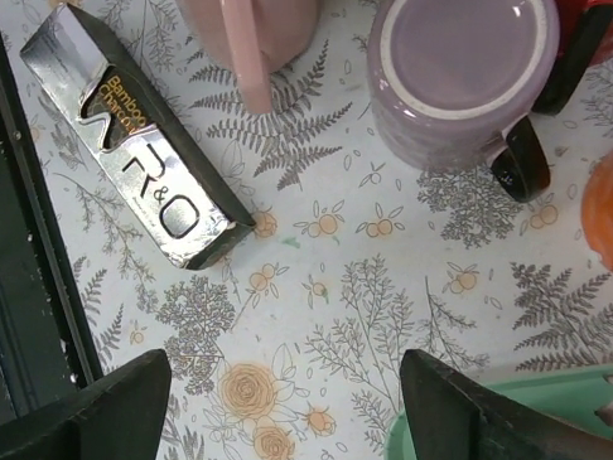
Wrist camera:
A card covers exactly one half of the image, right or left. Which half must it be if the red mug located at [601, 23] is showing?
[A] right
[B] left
B
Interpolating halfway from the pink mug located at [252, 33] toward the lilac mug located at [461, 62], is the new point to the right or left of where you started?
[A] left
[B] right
B
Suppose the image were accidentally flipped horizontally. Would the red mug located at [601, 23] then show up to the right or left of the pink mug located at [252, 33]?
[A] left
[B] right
A
